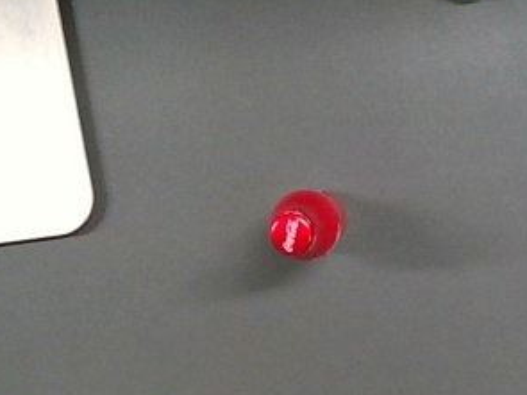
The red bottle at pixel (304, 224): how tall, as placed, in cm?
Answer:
10.7
